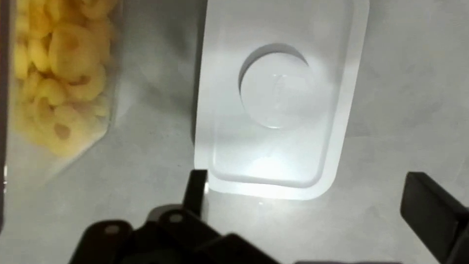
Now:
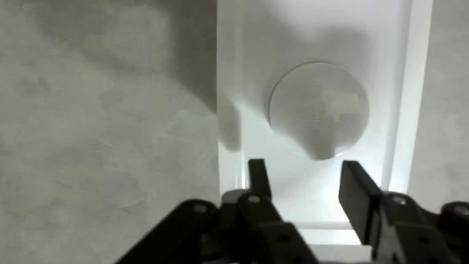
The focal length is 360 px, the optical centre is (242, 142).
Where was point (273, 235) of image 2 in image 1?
on the gripper
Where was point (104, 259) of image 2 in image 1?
out of view
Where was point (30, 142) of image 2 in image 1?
out of view
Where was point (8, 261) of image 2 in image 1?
out of view
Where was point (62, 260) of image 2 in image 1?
out of view
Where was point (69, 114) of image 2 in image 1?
out of view
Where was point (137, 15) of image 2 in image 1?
out of view
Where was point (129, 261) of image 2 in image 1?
on the gripper
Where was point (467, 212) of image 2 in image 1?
on the gripper
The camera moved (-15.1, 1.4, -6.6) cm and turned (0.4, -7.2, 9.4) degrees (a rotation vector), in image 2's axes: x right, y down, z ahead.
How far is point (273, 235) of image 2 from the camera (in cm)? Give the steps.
Same point in image 1: it moves with the camera, so can't triangulate
Estimated depth ≈ 9.8 cm
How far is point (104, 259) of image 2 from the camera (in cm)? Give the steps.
Same point in image 1: out of view, so can't triangulate
Estimated depth ≈ 42.4 cm
